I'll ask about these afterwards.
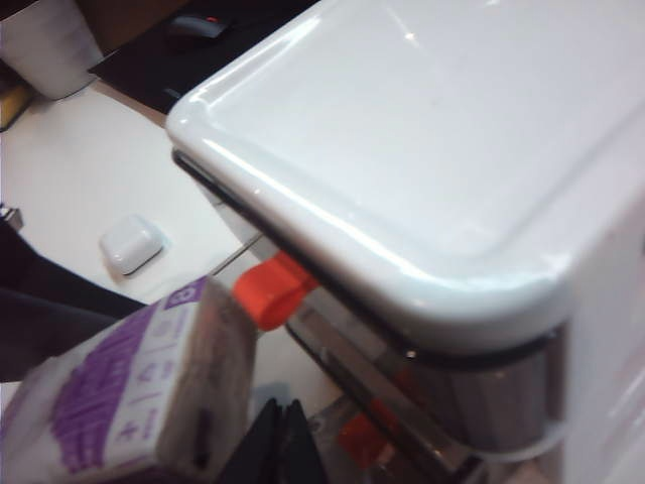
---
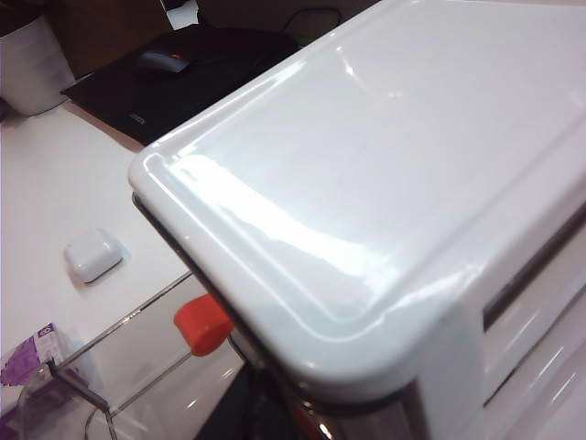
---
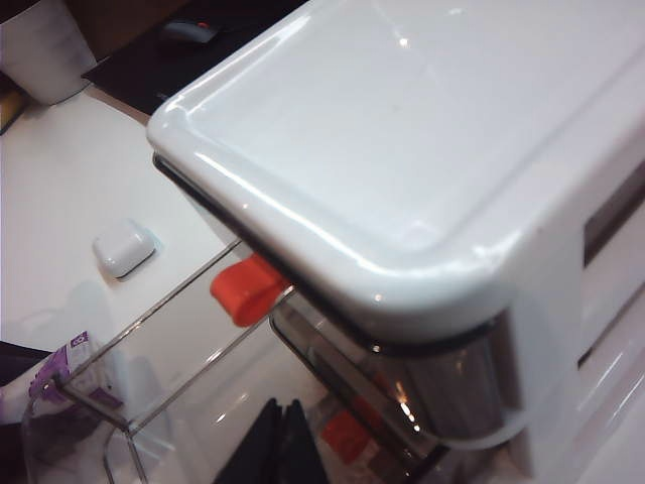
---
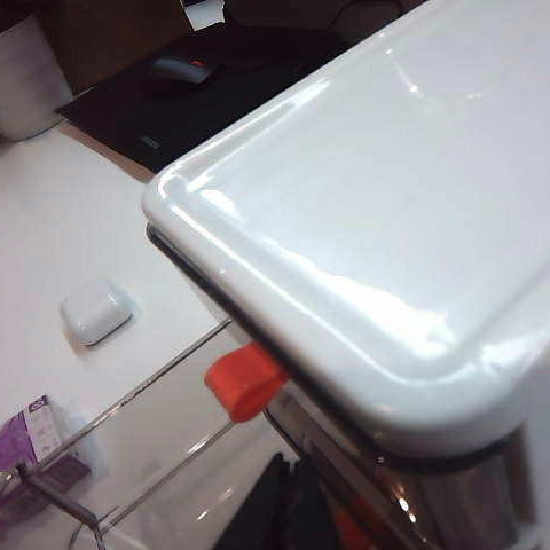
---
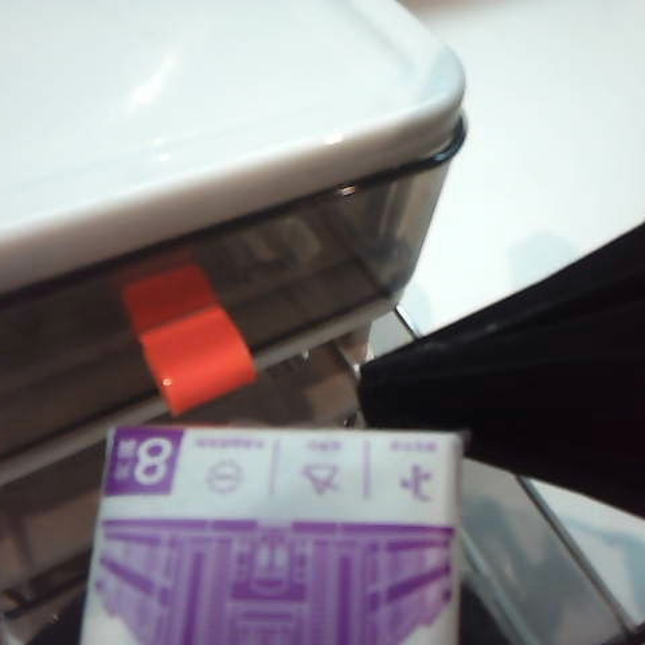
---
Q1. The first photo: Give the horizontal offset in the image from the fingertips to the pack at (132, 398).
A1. left by 0.036 meters

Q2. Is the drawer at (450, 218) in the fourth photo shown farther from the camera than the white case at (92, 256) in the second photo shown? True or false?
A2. false

